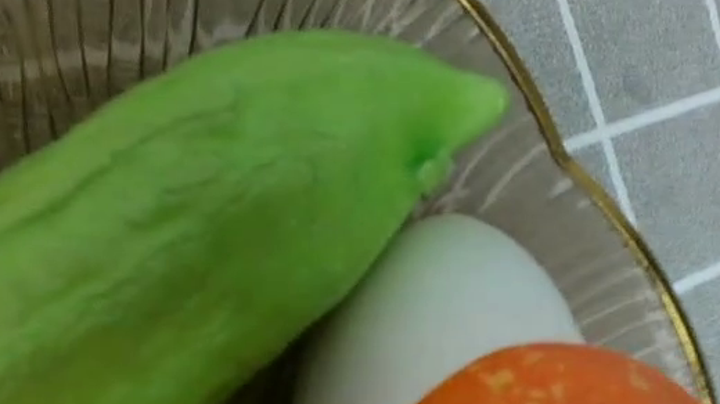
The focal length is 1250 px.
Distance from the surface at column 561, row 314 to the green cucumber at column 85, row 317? Roughly 8.4 cm.
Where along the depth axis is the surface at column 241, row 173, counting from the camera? Roughly 17.1 cm.
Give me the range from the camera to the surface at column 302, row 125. Roughly 17.9 cm.
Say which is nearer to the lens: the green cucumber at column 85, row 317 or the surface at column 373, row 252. The green cucumber at column 85, row 317.
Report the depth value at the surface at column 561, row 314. Roughly 20.6 cm.
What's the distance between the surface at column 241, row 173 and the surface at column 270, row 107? Roughly 1.2 cm.
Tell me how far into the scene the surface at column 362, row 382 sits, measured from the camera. Roughly 18.1 cm.
